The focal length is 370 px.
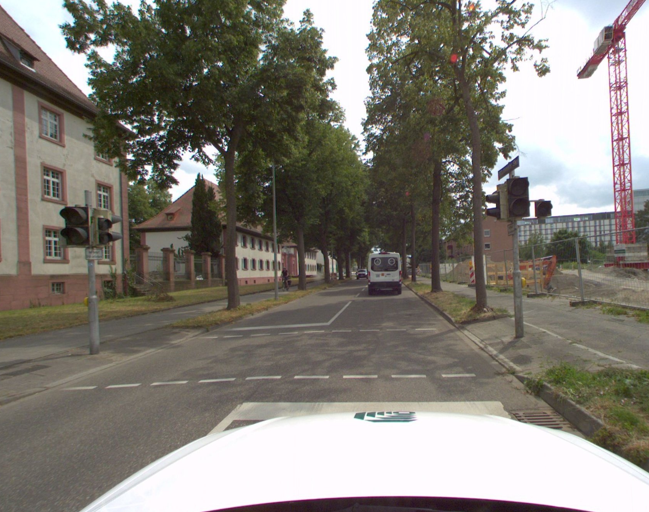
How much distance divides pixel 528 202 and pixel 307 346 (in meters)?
5.25

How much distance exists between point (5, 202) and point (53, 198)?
2.88 metres

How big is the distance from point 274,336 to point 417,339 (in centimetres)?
352

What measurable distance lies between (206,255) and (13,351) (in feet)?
107

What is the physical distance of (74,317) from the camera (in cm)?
1442

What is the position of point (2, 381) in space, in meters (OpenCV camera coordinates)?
(-4.83, 1.91, 6.50)

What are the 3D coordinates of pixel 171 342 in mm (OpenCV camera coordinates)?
(-3662, 2125, 9854)

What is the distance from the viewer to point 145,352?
8788mm

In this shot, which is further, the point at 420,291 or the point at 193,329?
the point at 420,291

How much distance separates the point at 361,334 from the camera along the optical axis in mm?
8803

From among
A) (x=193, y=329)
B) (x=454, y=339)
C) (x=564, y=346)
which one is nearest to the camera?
(x=564, y=346)

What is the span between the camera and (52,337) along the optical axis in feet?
34.4

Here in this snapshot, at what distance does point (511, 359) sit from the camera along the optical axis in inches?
222

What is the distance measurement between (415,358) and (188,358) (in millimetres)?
4396

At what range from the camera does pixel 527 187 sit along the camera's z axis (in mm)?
6562

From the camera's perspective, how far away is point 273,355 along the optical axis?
710 cm

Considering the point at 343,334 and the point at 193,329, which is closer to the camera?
the point at 343,334

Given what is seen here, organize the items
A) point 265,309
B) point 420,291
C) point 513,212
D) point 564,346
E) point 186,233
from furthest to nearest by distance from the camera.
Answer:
1. point 186,233
2. point 420,291
3. point 265,309
4. point 513,212
5. point 564,346

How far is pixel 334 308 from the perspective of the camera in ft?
50.8

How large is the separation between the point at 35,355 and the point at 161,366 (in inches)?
115

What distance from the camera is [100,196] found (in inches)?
1066

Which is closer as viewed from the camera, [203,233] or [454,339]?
[454,339]

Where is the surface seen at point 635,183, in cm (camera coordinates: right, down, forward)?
(5386, -1255, 5773)
